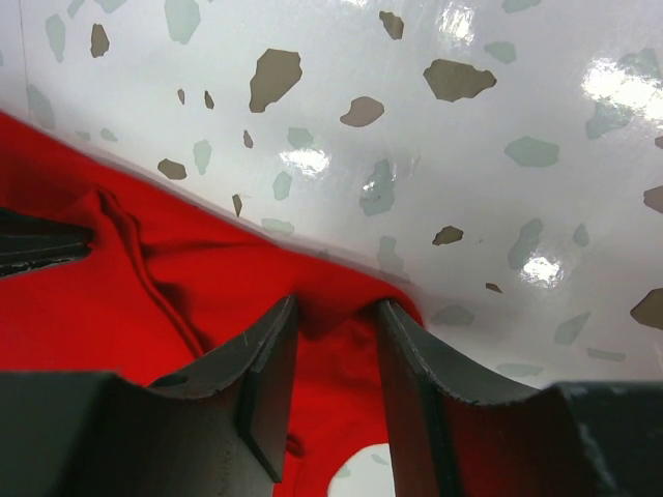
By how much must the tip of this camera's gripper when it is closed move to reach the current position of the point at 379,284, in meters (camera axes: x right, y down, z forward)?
(0.016, -0.007, -0.003)

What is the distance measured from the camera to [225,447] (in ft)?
0.194

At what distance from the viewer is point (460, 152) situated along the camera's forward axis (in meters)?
0.122

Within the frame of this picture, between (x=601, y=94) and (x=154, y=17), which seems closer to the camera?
(x=601, y=94)

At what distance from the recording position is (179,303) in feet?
0.586

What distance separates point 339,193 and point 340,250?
0.022 meters

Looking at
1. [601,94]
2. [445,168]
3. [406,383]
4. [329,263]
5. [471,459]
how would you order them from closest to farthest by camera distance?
[471,459], [406,383], [601,94], [445,168], [329,263]

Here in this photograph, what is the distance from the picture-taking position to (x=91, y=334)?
0.219 metres

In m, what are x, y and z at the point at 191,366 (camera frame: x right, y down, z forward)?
(-0.031, 0.023, 0.084)

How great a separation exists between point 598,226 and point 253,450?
0.109 meters

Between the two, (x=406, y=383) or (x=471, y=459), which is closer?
(x=471, y=459)

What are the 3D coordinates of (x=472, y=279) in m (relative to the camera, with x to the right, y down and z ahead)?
(0.045, 0.008, 0.138)

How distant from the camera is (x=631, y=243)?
11.5 cm

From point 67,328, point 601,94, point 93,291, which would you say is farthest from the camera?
point 67,328

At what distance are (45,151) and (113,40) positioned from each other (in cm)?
6.3

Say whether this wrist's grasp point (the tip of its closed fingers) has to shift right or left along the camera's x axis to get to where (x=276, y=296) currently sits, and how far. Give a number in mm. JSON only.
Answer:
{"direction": "left", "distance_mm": 24}

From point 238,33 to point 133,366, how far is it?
176 millimetres

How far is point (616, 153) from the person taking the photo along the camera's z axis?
107 millimetres

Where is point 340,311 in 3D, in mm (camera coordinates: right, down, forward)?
(0, 21, 154)

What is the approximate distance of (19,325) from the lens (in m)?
0.237

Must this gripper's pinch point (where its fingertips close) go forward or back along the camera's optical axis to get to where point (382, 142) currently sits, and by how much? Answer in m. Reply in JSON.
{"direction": "back", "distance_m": 0.020}

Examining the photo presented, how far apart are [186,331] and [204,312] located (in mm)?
13

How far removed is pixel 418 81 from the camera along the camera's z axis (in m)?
0.118

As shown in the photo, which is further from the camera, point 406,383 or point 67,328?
point 67,328

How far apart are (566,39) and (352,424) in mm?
161

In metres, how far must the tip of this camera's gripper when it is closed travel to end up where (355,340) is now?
0.022

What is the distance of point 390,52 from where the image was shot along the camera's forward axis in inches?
4.60
